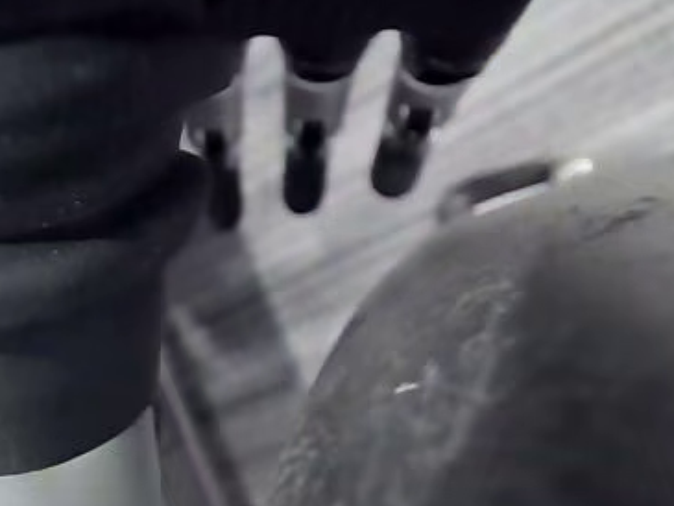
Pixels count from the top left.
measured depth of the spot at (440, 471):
0.084 m
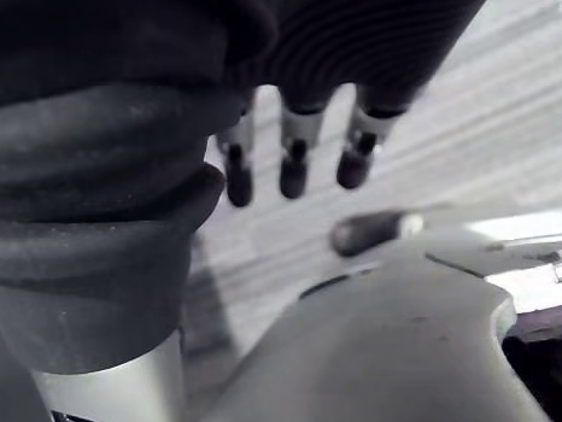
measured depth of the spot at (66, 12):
0.036 m
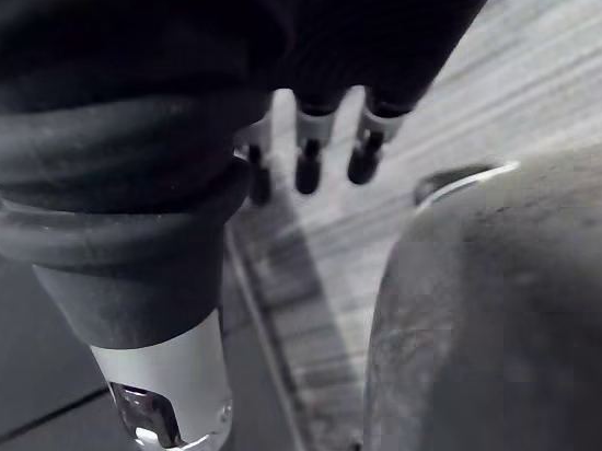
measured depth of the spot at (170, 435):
0.069 m
